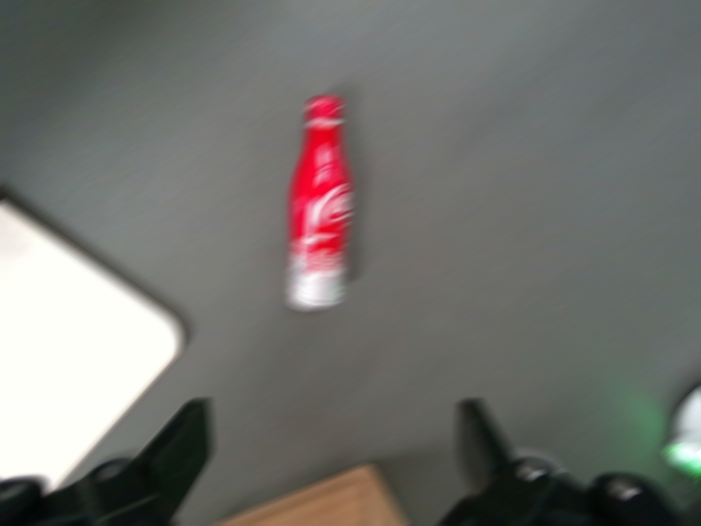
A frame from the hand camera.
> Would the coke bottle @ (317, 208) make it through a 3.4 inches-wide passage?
Yes
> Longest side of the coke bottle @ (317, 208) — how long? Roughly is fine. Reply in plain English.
I'd guess 7 inches.
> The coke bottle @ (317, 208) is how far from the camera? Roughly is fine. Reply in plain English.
It's 14 inches away.
